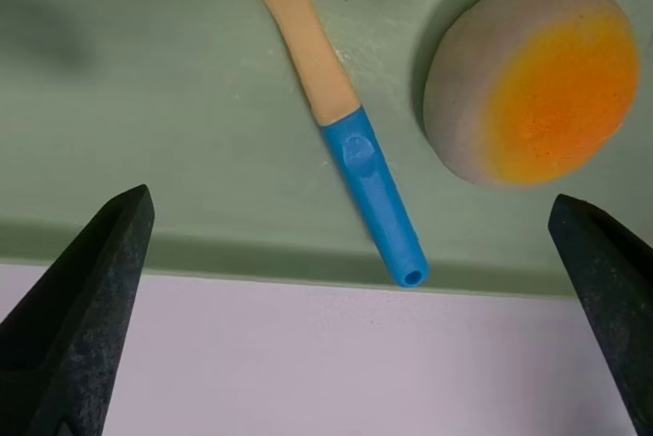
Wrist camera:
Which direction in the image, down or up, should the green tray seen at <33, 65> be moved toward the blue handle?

Down

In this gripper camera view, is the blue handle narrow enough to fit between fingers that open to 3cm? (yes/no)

Yes

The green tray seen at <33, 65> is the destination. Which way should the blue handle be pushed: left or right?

Left

